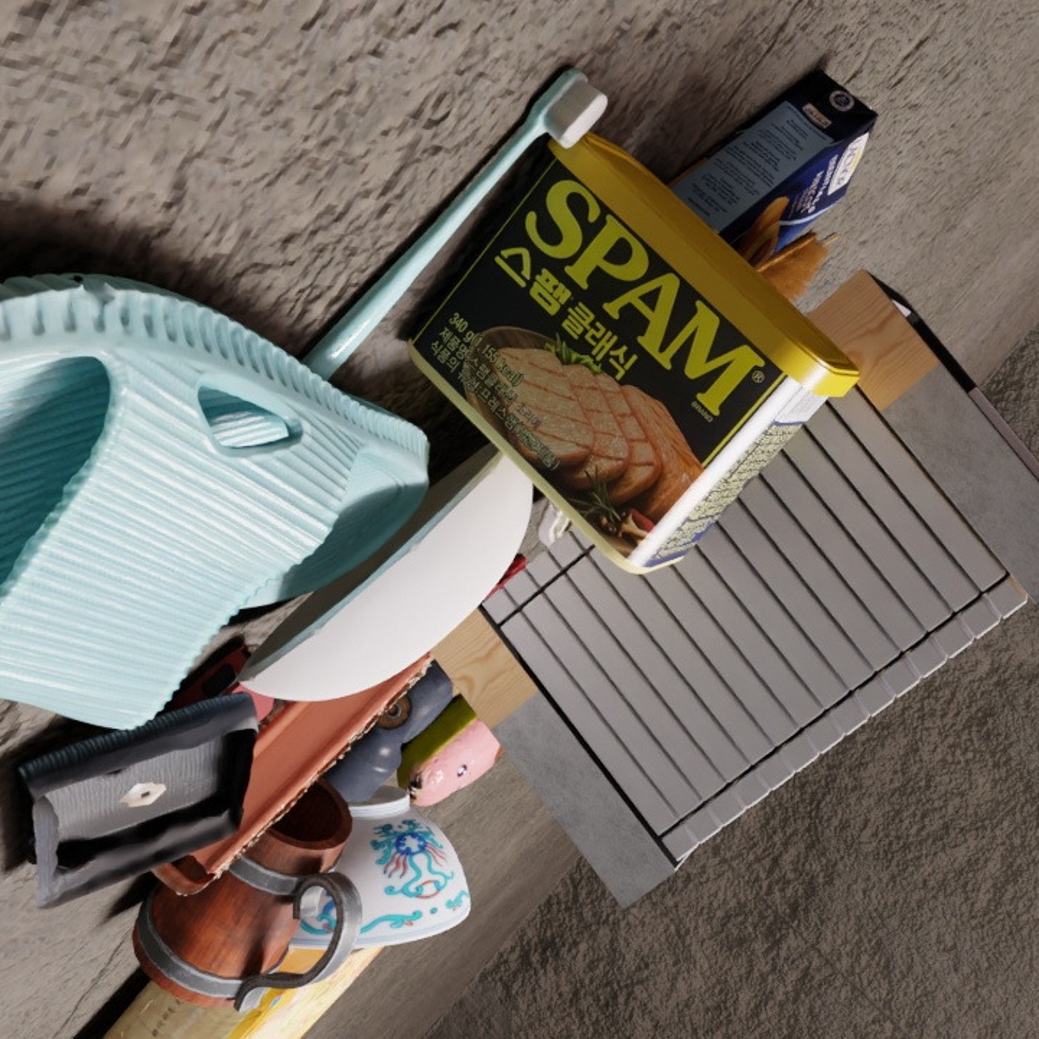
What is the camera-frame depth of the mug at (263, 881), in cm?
70.6
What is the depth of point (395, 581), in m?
0.528
